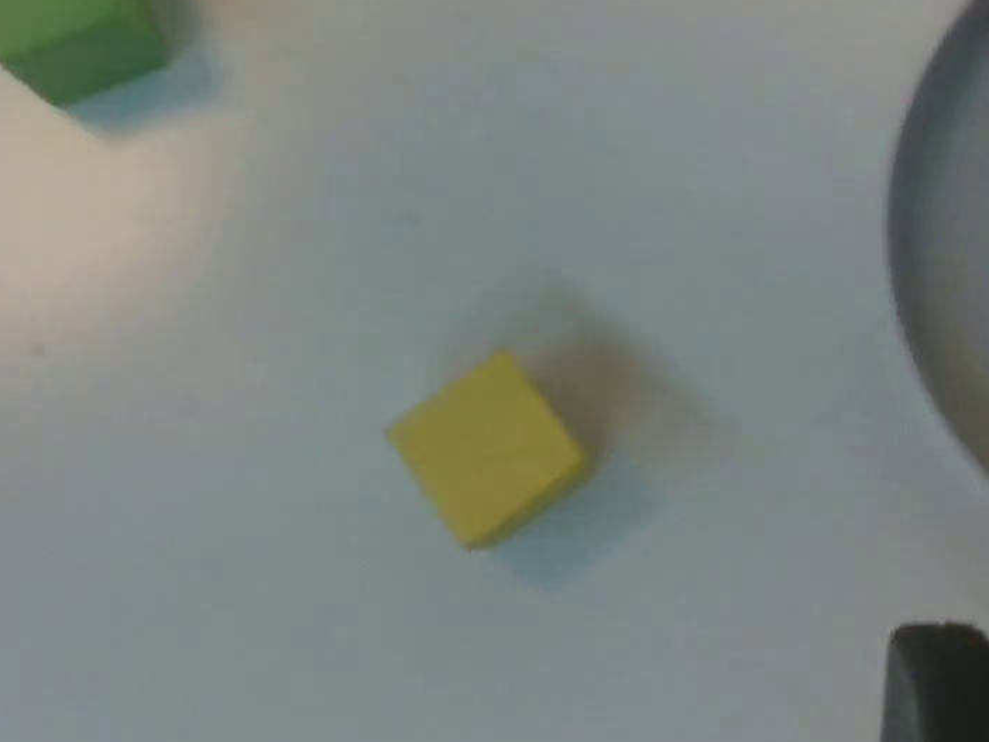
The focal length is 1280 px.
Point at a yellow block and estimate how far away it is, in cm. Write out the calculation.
Pixel: (487, 446)
Edge pixels: (443, 387), (534, 513)
Span in the image = sqrt((534 - 443)^2 + (513 - 387)^2) = 155 px
Real span ≈ 3.7 cm
Depth = focal length * real span / span in the image = 1280 * 3.7 / 155 = 30.6 cm
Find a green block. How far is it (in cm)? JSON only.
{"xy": [65, 0], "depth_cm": 32.6}
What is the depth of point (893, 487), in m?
0.327
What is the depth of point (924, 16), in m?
0.350
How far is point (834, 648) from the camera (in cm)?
32.1
